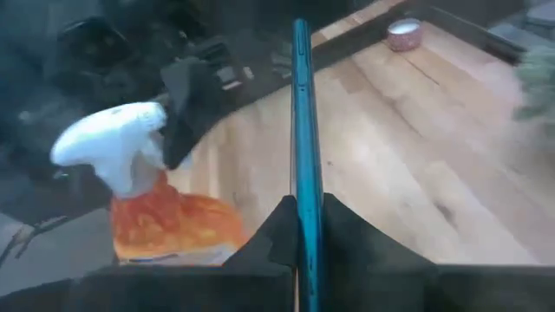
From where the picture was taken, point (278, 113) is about 0.59 m away.
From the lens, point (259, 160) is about 0.52 m away.
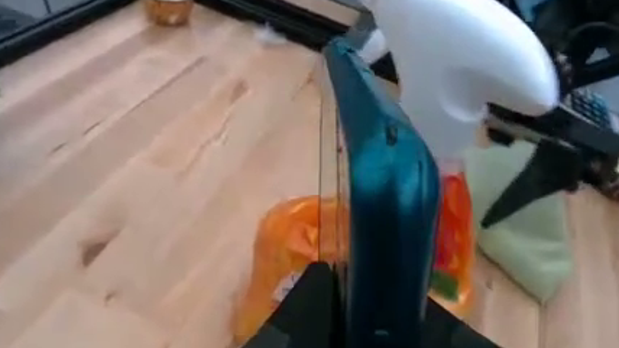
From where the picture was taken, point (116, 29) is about 0.59 m away.
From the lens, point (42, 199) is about 0.38 m away.
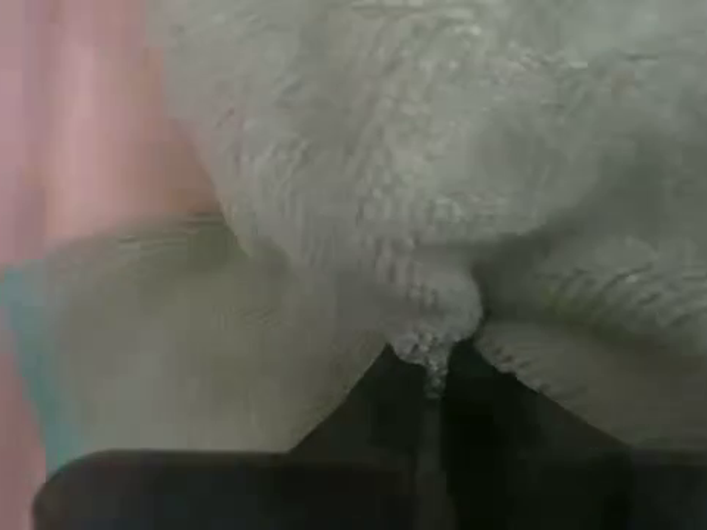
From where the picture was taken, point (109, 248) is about 0.12 m away.
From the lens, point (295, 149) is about 0.10 m away.
